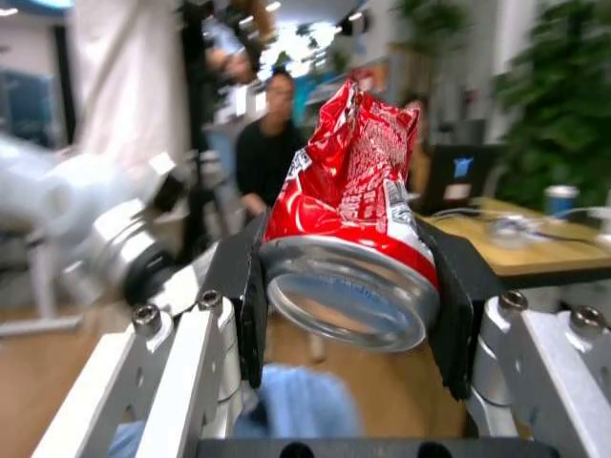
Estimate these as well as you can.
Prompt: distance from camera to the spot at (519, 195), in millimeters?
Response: About 2191 millimeters.

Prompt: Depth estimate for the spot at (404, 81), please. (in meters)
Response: About 2.628 meters.

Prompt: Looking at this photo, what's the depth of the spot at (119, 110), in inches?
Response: About 31.3 inches.

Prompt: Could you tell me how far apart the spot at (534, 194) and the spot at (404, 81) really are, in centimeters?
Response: About 118.2 centimeters.

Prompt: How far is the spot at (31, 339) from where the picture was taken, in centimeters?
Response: About 203.2 centimeters.

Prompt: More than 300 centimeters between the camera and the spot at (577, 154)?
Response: No.

